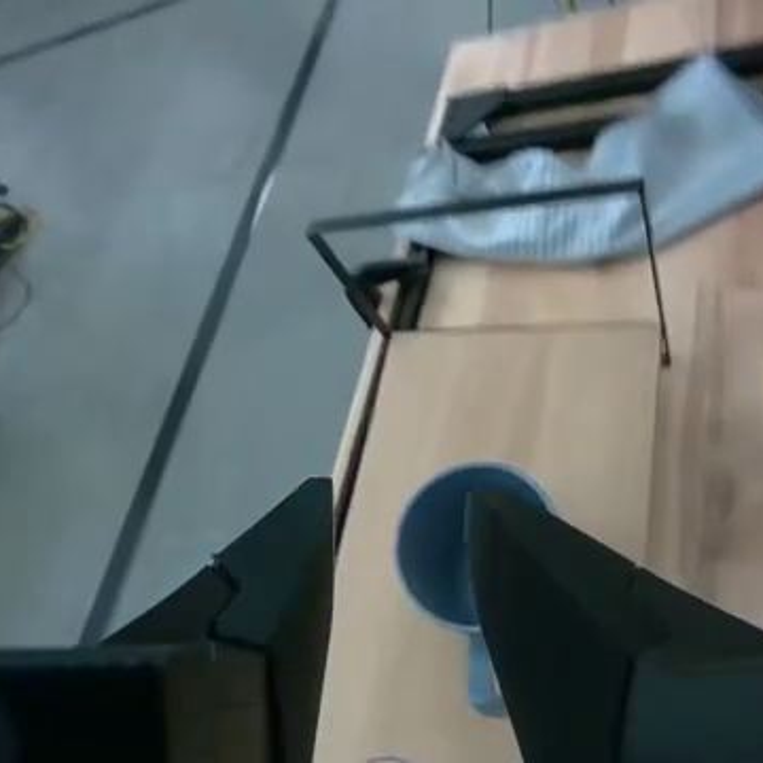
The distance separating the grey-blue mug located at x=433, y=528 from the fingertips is 0.282m.
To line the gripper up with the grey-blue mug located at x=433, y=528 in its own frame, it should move 0.042m to the right and 0.148m down.
